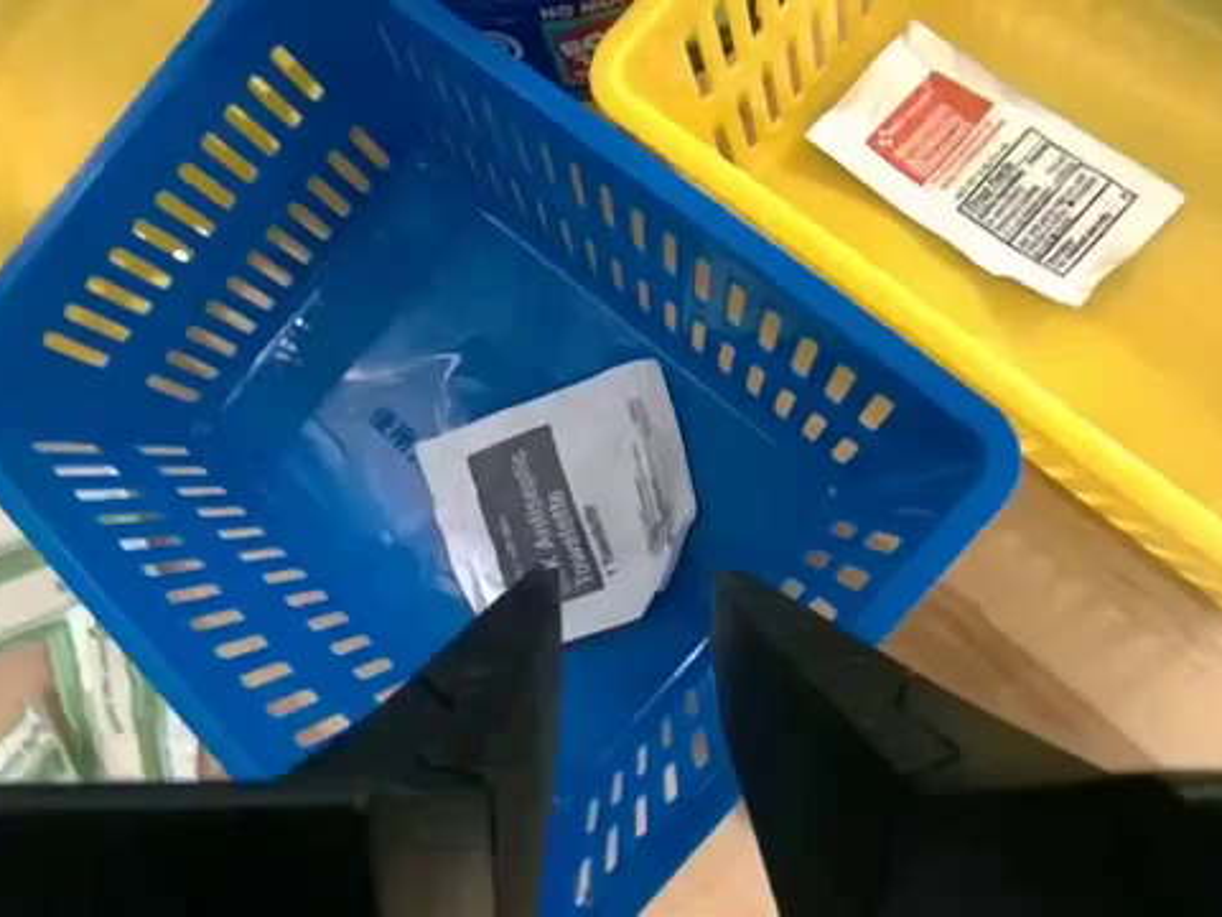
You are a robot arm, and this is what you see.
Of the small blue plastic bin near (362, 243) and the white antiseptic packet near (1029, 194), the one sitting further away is the small blue plastic bin.
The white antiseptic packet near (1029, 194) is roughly 3 centimeters across.
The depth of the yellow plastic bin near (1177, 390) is 15 centimeters.
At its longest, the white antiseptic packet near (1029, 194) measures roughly 6 centimeters.
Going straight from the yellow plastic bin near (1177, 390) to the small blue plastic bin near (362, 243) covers 17 centimeters.
